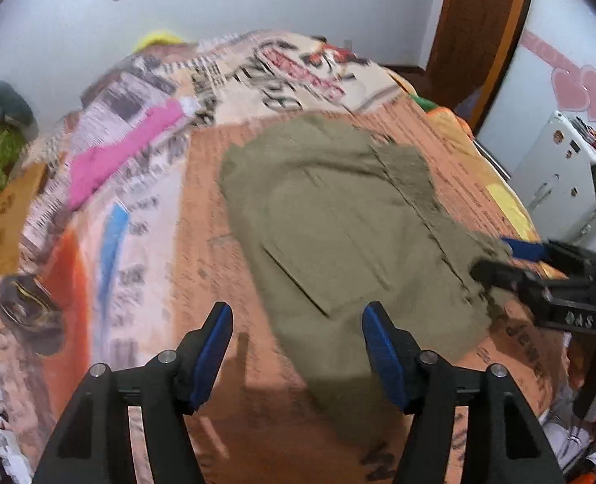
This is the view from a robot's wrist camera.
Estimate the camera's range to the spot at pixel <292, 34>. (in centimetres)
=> 52.1 cm
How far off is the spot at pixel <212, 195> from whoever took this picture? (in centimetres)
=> 25.1 cm
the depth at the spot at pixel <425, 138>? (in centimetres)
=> 36.9 cm
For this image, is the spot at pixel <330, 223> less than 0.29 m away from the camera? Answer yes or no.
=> yes
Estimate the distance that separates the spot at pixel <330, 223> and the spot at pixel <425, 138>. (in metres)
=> 0.322 m
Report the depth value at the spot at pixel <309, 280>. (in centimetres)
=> 15.0 cm
